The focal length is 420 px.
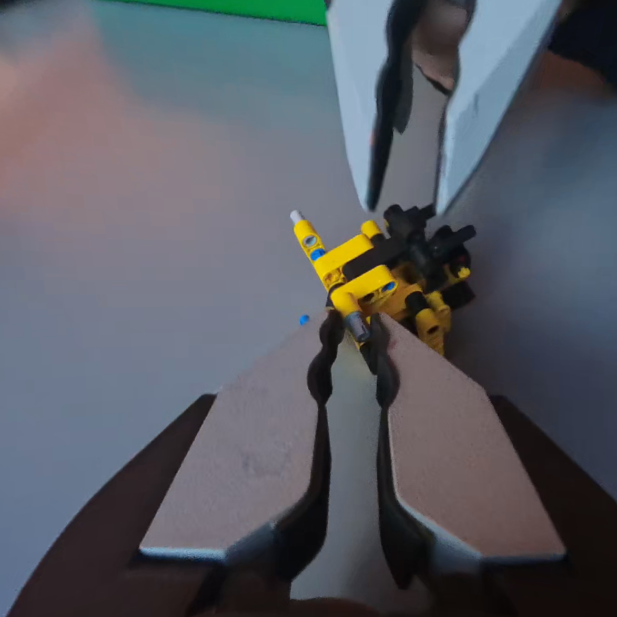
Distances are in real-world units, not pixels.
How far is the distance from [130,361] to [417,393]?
152mm

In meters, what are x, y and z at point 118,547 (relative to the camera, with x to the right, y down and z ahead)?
(-0.029, 0.037, 0.065)

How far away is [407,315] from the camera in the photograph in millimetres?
154

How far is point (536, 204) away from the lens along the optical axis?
230 millimetres

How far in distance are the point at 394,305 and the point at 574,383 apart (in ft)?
0.303

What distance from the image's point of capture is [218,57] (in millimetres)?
343

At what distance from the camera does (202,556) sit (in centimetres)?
6.2

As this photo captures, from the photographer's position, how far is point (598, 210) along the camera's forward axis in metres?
0.223

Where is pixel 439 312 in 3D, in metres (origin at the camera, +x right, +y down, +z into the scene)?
(0.048, 0.003, 0.150)

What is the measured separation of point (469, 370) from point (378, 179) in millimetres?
92

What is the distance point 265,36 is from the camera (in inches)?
14.00

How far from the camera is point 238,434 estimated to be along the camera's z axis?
0.085 m

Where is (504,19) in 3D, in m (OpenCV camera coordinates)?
(0.056, -0.080, 0.123)

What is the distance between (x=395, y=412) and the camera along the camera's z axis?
88mm

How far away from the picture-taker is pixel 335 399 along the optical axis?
7.05 inches
